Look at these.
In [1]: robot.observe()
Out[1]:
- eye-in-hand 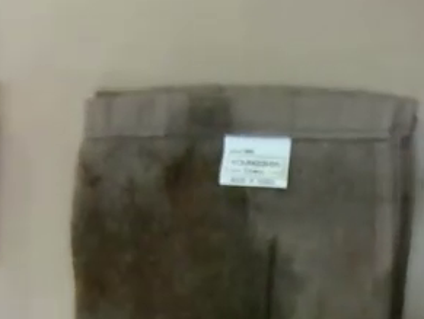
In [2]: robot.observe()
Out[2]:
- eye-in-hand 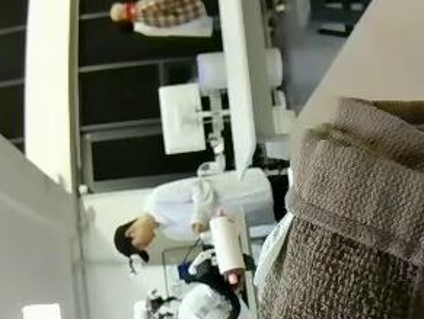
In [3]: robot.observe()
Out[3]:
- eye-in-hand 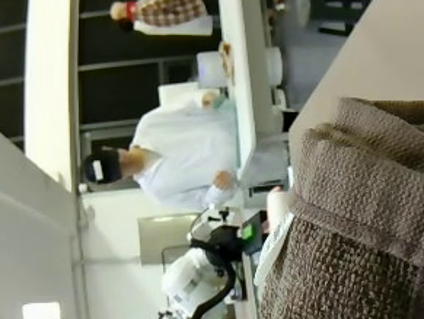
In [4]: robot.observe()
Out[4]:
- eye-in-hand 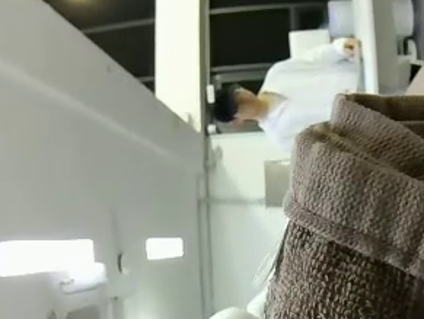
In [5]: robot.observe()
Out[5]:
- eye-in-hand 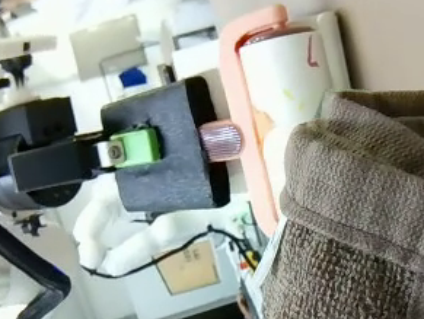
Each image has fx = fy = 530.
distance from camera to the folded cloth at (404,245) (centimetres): 10.8
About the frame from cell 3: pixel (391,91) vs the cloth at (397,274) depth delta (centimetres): 47.7
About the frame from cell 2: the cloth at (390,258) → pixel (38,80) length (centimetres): 620.5
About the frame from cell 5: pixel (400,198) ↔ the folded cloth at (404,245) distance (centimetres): 1.0
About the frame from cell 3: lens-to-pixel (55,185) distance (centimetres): 572.3
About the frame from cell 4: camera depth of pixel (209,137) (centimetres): 616.2
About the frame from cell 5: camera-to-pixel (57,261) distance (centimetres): 50.1
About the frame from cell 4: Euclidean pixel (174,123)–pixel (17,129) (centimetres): 278.7
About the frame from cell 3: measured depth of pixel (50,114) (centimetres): 587.8
